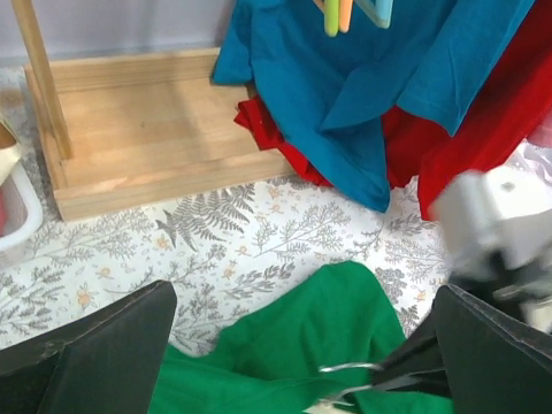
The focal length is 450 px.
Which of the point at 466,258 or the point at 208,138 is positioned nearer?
the point at 466,258

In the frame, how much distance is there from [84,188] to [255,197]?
233mm

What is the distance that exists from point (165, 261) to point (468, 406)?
52.2cm

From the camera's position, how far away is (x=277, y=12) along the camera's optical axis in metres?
0.732

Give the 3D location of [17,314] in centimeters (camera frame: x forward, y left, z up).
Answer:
(52.5, 29.6, -12.4)

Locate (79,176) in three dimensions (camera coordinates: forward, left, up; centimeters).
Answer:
(63.5, 26.7, 4.1)

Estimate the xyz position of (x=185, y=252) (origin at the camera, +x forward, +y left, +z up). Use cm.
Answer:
(60.8, 12.0, -6.2)

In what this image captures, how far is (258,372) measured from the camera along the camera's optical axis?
0.515 metres

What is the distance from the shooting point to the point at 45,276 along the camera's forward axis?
0.555m

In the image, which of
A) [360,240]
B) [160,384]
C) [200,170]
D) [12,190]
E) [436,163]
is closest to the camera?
[160,384]

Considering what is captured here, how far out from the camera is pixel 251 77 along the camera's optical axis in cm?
78.4

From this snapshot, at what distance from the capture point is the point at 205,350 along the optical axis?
1.778ft

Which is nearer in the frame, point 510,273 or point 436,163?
point 510,273

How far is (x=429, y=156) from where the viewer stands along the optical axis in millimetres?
588

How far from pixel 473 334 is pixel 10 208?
55.7cm

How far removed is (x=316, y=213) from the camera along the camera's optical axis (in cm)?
68.6

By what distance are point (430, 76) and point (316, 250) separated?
28.5 centimetres

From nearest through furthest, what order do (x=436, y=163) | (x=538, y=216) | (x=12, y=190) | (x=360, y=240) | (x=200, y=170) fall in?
(x=538, y=216) < (x=12, y=190) < (x=436, y=163) < (x=200, y=170) < (x=360, y=240)

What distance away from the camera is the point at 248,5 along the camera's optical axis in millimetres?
740

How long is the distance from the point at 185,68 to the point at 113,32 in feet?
0.470

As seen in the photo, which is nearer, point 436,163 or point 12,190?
point 12,190

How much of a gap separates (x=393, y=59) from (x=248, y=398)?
1.628ft

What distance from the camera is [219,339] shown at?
53.1 centimetres
